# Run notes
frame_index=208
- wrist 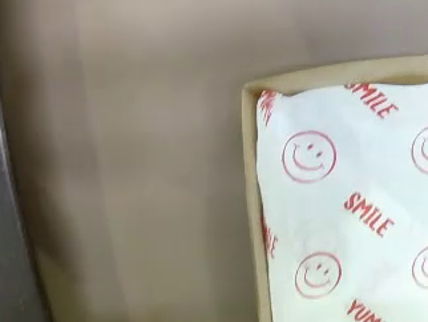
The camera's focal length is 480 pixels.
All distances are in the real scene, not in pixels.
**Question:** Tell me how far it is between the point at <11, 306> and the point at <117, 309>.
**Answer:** 4.8 cm.

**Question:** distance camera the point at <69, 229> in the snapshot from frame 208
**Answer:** 17.8 cm.

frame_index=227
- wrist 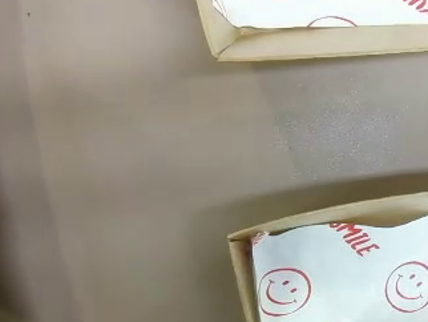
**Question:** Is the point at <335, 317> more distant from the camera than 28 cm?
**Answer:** No.

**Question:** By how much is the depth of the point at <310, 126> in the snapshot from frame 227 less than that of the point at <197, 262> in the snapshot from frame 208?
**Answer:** 2.9 cm.

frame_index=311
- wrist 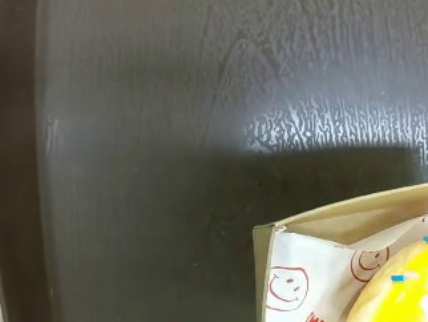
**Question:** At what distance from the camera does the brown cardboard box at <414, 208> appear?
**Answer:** 15.3 cm.

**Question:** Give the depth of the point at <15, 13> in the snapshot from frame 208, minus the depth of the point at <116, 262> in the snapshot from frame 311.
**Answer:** -8.2 cm.

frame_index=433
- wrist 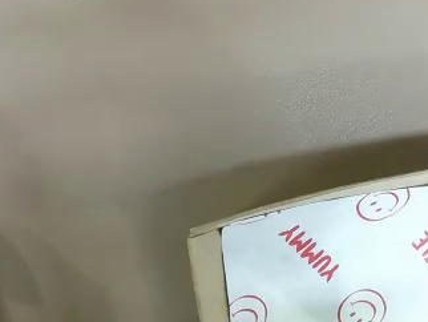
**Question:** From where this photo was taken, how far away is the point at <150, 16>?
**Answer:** 14.1 cm.

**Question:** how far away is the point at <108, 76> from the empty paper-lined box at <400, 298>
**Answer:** 12.1 cm.

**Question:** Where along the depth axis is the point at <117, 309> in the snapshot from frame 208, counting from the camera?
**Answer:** 18.1 cm.

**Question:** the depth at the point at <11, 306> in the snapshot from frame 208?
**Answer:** 18.5 cm.

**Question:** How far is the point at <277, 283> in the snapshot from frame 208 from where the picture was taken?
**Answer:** 17.0 cm.

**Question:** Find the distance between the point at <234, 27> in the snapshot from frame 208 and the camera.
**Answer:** 15.8 cm.

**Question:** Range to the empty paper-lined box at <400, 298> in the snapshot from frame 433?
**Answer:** 15.3 cm.

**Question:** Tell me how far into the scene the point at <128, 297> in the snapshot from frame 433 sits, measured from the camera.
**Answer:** 15.3 cm.

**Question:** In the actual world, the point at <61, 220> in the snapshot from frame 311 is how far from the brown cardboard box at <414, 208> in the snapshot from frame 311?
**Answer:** 17.8 cm.

